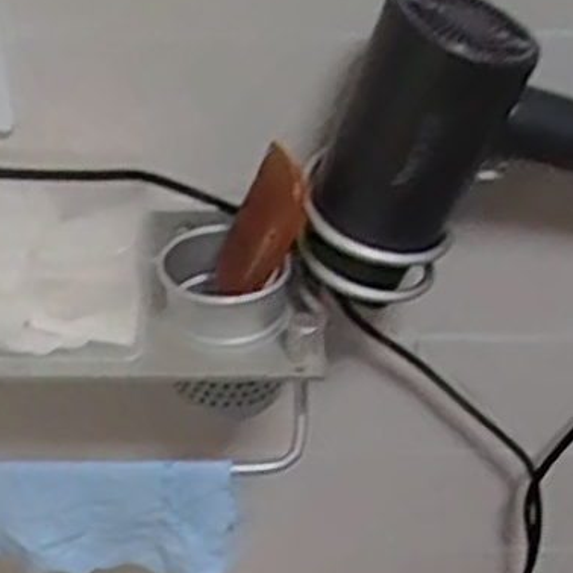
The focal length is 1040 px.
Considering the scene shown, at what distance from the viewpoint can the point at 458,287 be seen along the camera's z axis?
2.197 feet

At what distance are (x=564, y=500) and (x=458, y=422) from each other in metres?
0.154

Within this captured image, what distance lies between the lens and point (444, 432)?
73.4 centimetres

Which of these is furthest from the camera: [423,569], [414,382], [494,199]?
[423,569]

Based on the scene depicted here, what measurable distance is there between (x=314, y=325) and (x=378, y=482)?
0.851 feet

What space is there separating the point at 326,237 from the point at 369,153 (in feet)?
0.155

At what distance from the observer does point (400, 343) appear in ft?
2.285

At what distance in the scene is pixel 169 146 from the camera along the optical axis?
634 mm

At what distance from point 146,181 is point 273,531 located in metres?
0.374

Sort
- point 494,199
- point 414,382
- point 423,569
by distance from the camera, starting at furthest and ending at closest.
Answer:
point 423,569 > point 414,382 > point 494,199

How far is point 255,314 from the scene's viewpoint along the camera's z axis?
59.5cm

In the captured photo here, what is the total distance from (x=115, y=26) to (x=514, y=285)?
0.288m

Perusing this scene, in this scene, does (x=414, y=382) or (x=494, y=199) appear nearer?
(x=494, y=199)

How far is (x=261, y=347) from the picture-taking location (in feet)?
1.925

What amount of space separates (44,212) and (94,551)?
0.203m

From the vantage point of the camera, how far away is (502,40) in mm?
510

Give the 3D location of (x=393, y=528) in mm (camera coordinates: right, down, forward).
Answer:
(85, 191, 814)

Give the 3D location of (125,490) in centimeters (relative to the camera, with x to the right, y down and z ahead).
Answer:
(-9.2, 11.6, 58.6)

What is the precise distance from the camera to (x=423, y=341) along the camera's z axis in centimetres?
69.5

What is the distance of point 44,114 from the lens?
0.617m

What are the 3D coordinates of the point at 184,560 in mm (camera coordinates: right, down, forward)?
(-61, 164, 613)

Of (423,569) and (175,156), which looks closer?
(175,156)
